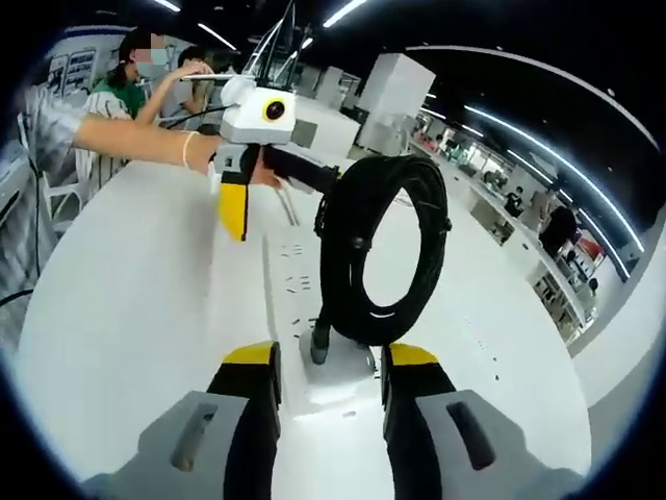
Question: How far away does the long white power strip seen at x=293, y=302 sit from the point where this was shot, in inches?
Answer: Approximately 7.2 in

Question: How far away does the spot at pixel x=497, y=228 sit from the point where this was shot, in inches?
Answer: Approximately 92.1 in

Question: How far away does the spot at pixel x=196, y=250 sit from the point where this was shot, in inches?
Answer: Approximately 8.5 in

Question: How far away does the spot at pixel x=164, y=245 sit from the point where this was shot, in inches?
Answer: Approximately 8.0 in

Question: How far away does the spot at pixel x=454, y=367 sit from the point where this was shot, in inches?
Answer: Approximately 8.3 in

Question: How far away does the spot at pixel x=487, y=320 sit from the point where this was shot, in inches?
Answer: Approximately 12.0 in

